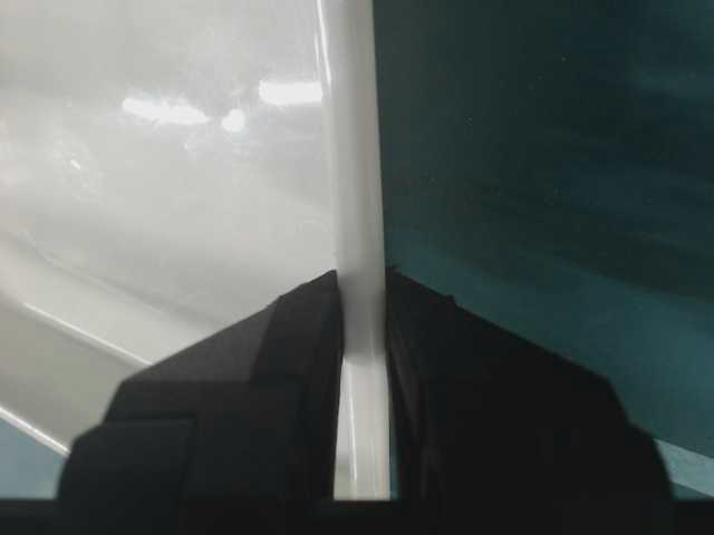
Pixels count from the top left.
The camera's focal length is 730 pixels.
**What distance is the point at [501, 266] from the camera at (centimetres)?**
Approximately 16.3 cm.

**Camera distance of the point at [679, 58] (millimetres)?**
The camera is 123 mm from the point at [679, 58].

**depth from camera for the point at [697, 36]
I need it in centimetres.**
It's 12.0 cm away.

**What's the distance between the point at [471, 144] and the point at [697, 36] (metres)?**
0.047 m

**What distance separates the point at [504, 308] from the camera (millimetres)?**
I'd estimate 169 mm.

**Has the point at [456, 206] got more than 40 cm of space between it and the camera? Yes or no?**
no

